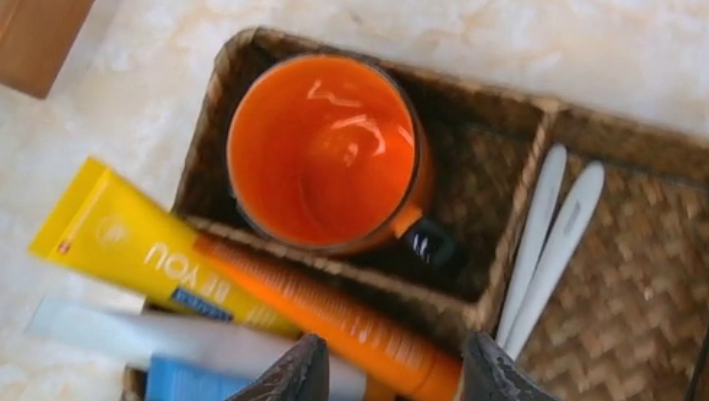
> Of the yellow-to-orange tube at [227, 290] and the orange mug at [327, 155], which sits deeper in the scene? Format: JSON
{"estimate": "orange mug"}
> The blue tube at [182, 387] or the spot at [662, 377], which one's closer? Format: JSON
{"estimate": "blue tube at [182, 387]"}
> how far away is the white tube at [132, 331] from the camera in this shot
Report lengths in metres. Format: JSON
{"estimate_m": 0.258}
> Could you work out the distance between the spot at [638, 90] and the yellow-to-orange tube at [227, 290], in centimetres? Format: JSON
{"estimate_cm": 23.7}
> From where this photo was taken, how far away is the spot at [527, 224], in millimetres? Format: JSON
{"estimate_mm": 317}
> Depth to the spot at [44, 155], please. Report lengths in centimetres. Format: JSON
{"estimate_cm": 41.7}
